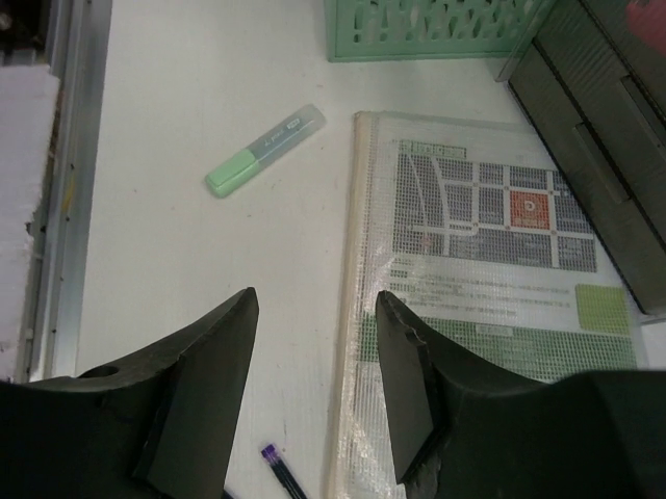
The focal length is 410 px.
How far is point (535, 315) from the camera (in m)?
0.320
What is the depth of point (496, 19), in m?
0.355
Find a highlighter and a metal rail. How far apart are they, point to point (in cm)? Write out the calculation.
Highlighter: pixel (265, 151), depth ≈ 35.2 cm
Metal rail: pixel (56, 187), depth ≈ 35.1 cm
Difference across the image ≈ 18.5 cm
Depth difference = 35.2 - 35.1 = 0.1 cm
Distance = sqrt(difference across the image^2 + depth difference^2) = sqrt(18.5^2 + 0.1^2) = 18.5 cm
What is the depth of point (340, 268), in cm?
33.3
